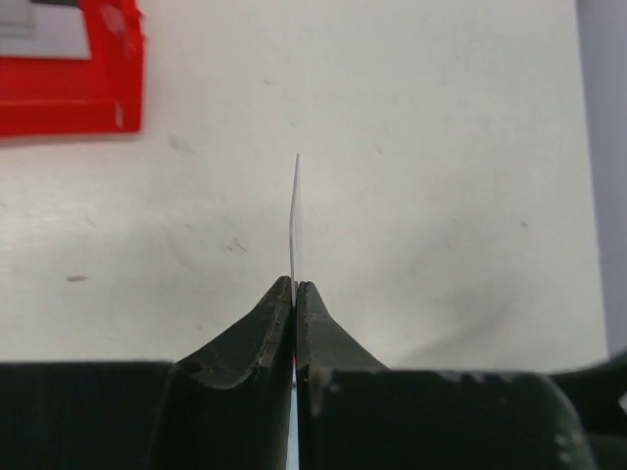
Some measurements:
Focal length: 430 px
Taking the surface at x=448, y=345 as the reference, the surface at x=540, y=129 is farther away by 9.4 cm.
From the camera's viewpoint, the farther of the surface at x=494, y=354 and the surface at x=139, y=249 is the surface at x=494, y=354.
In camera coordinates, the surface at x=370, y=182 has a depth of 44.3 cm.
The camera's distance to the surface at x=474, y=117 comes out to 52.2 cm.
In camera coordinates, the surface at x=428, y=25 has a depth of 48.6 cm.
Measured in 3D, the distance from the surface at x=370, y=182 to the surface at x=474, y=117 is 18.4 cm.
